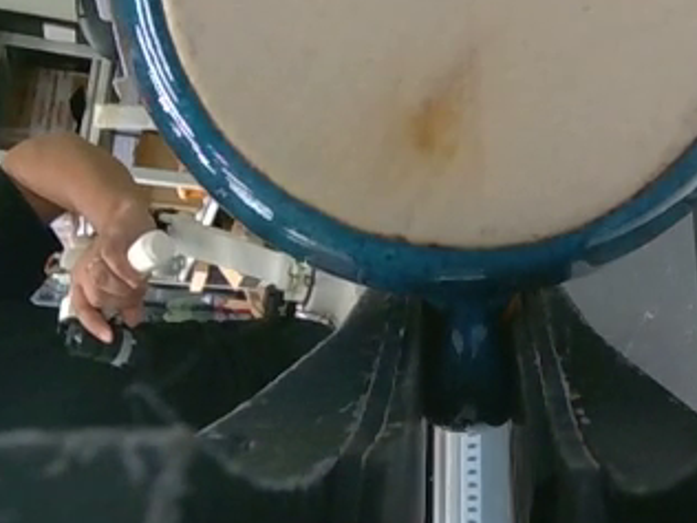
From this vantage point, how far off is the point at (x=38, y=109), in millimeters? 3095 millimeters
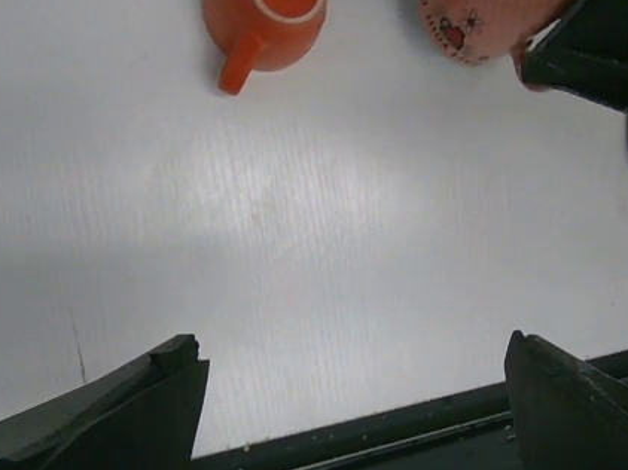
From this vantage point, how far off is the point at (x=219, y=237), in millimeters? 340 millimeters
